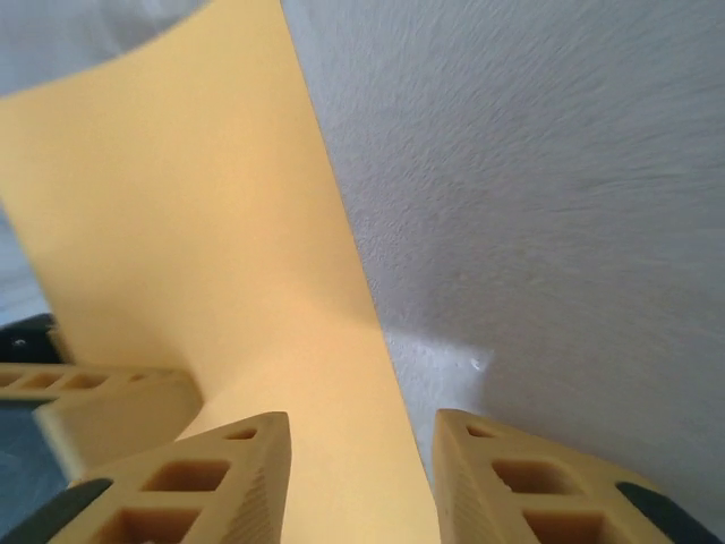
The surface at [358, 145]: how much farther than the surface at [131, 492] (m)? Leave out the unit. 0.032
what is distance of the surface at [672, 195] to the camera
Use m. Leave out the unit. 0.060
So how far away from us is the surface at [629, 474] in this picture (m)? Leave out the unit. 0.065
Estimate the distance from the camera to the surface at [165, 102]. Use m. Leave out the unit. 0.129
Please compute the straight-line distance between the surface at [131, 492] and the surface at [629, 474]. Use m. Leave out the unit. 0.071
